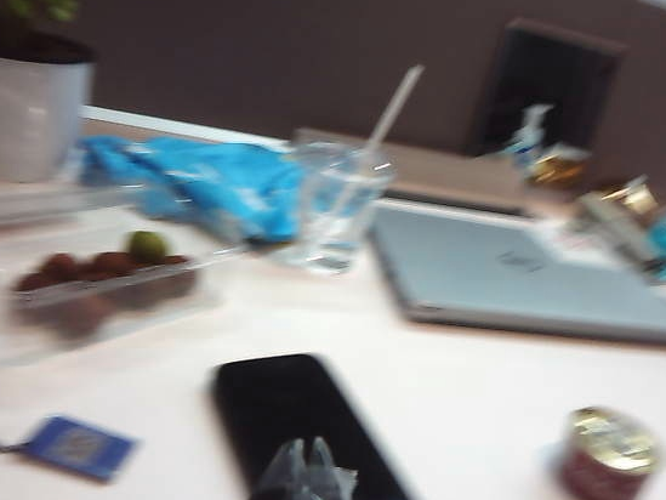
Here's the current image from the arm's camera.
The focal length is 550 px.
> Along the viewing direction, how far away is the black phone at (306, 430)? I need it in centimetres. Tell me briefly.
It's 32.0 cm away.
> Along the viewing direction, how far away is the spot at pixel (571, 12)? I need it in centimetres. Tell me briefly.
It's 78.0 cm away.
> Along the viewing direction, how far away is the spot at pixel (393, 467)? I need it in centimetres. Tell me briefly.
It's 30.8 cm away.
